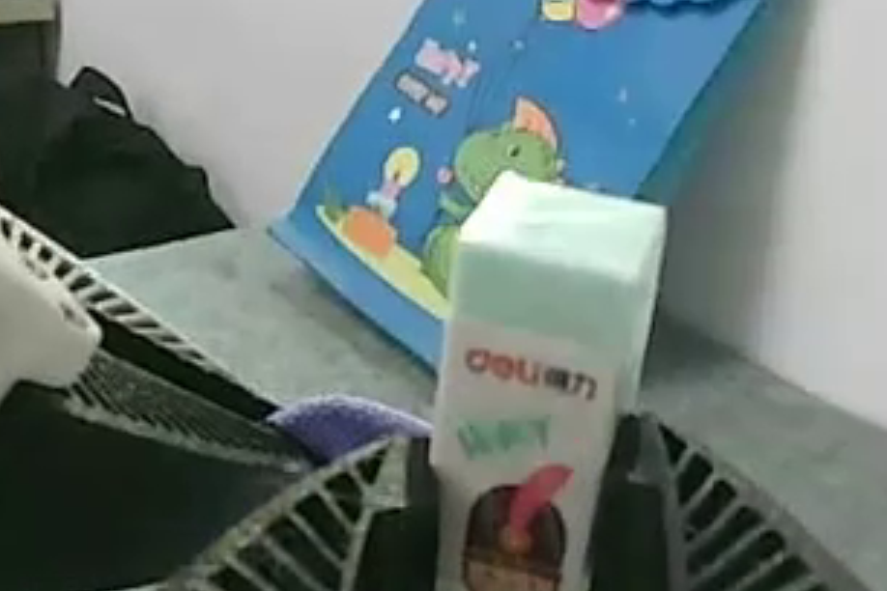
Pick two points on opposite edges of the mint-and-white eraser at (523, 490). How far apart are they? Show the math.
True size ≈ 1.5 cm
Edges: (435, 474), (594, 504)
Size in pixels = √((594 − 435)² + (504 − 474)²) = 162 px
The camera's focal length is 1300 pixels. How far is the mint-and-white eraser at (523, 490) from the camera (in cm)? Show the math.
Depth = focal length × true size / size in pixels = 1300 × 1.5 / 162 = 12.0 cm
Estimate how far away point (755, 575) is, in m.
0.101
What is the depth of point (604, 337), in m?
0.114
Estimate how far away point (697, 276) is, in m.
0.635
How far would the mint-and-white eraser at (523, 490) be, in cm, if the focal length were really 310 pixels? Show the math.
Depth = focal length × true size / size in pixels = 310 × 1.5 / 162 = 2.9 cm
